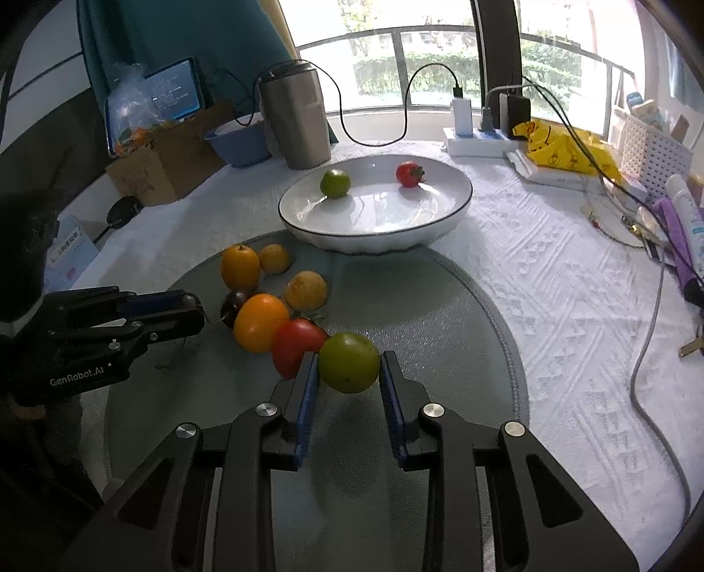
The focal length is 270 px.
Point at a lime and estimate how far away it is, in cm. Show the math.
Position in the image: (335, 184)
Endpoints: (328, 198), (342, 170)
Size in the image = sqrt((342 - 328)^2 + (198 - 170)^2) = 31 px
Real size: about 3.2 cm
Depth = focal length * real size / size in the image = 270 * 3.2 / 31 = 27.9 cm
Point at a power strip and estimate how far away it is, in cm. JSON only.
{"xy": [478, 141], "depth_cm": 30.5}
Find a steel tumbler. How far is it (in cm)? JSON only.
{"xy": [296, 117], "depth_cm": 31.8}
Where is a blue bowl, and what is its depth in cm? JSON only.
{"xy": [240, 145], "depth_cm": 39.8}
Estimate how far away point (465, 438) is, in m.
0.062
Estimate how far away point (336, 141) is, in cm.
45.0
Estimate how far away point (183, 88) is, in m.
0.391
